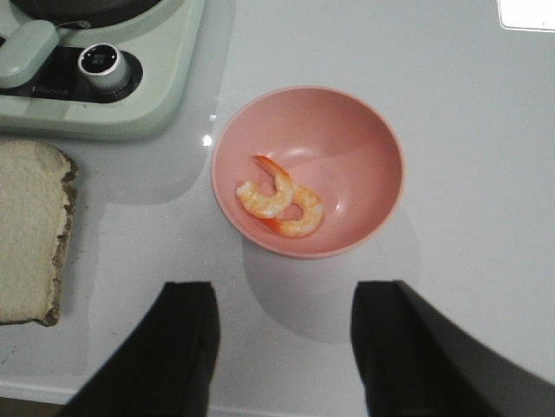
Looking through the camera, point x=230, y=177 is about 32.2 centimeters away.
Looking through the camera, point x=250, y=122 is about 32.6 centimeters away.
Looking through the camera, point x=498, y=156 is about 36.1 centimeters away.
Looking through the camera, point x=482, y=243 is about 33.2 centimeters away.
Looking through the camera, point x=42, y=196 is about 32.0 centimeters away.
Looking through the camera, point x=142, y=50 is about 34.6 centimeters away.
